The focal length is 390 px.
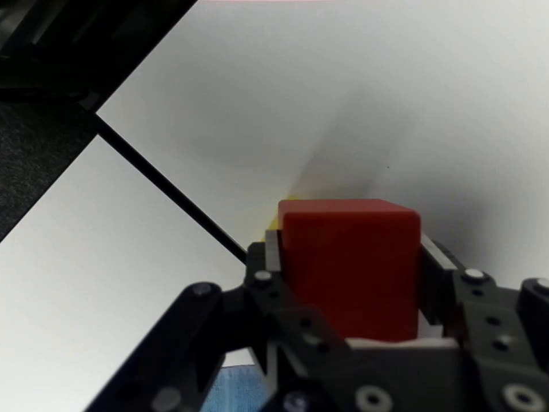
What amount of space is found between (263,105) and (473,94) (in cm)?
14.4

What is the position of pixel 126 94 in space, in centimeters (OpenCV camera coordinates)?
(-9.6, -7.3, 25.2)

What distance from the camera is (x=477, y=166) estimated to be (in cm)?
28.7

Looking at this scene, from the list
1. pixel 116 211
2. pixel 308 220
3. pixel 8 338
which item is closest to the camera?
pixel 308 220

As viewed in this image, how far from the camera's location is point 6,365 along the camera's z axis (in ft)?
0.999

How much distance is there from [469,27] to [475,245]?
0.156 meters

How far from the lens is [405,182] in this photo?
0.938 feet

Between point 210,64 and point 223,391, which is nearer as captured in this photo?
point 210,64

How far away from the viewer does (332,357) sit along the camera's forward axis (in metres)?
0.083

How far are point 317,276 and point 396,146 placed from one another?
0.161m

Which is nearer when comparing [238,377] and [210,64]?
[210,64]

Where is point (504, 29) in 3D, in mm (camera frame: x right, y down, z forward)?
(151, -116, 261)

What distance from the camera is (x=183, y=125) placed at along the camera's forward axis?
26.1 cm

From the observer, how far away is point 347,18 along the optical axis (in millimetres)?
251

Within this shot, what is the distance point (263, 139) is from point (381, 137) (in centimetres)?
8.2

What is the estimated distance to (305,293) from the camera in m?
0.149

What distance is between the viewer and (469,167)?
28.6cm
